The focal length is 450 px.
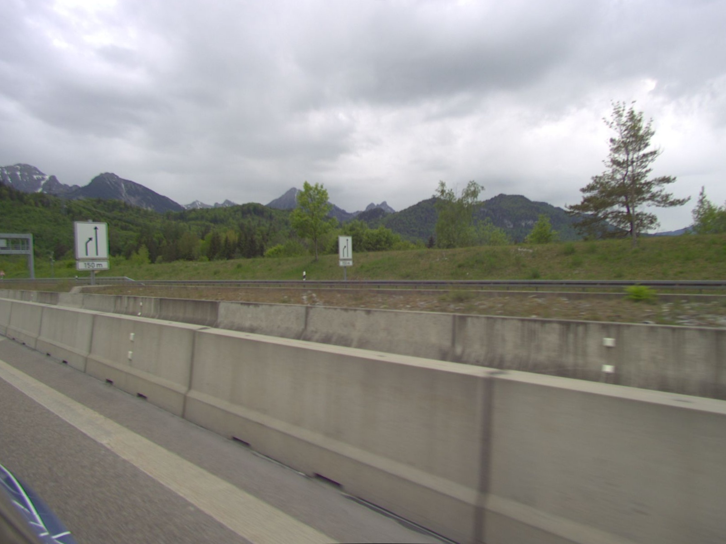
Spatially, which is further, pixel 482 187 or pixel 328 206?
pixel 328 206

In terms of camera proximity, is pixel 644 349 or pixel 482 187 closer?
pixel 644 349

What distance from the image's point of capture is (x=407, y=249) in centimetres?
4094

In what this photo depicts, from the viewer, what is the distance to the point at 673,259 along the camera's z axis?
848 inches

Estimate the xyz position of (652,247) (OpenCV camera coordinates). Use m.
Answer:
(15.33, -1.28, 23.32)

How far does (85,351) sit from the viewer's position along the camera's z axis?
7526 mm

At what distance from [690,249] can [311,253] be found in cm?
3622

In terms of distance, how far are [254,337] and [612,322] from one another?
7.33 metres

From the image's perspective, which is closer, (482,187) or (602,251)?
(602,251)

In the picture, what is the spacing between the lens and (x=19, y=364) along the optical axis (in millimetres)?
8175

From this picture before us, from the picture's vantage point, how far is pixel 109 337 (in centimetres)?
669

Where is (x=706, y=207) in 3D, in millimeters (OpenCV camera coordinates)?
(20706, -3759, 26384)

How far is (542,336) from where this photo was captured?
19.4 ft

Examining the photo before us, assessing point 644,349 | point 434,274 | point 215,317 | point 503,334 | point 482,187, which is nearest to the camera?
point 644,349

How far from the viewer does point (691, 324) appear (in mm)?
5143

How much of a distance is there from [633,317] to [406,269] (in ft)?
86.9

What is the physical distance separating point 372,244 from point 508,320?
36.4m

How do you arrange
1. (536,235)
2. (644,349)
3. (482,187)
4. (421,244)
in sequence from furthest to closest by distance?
(421,244)
(482,187)
(536,235)
(644,349)

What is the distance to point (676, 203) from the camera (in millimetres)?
26773

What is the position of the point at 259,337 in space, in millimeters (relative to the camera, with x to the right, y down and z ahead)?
(-2270, 1410, 10104)

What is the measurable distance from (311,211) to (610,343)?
3550 centimetres

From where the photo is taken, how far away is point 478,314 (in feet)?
21.9

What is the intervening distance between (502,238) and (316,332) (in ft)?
98.6
